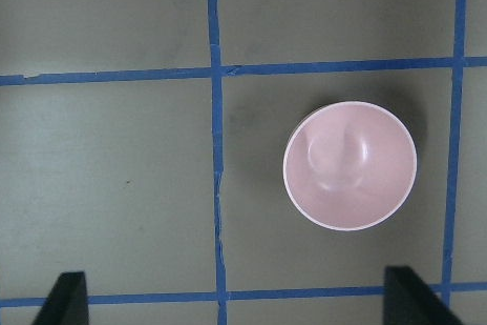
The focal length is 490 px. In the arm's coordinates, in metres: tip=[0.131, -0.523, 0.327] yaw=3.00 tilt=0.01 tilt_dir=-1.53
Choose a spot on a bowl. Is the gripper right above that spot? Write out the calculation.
Bowl: at (348, 161)
Going straight down, the gripper lands at: (211, 131)
Gap right in the picture ≈ 0.135 m
Gap up in the picture ≈ -0.032 m
Picture right, in the arm's axes = (cos(yaw), sin(yaw)) = (cos(3.00), sin(3.00)) = (-0.990, 0.141)
Picture up, in the arm's axes = (-sin(yaw), cos(yaw)) = (-0.141, -0.990)
Move = gap right × picture right + gap up × picture up = 0.135 × (-0.990, 0.141) + (-0.032) × (-0.141, -0.990) = (-0.129, 0.051) m
Target = tip + move = (0.131, -0.523) + (-0.129, 0.051) = (0.002, -0.472) m
Length of the move = √((-0.129)² + 0.051²) = 0.139 m
Lined up (within 0.02 m)? 0.139 ≥ 0.02, so no
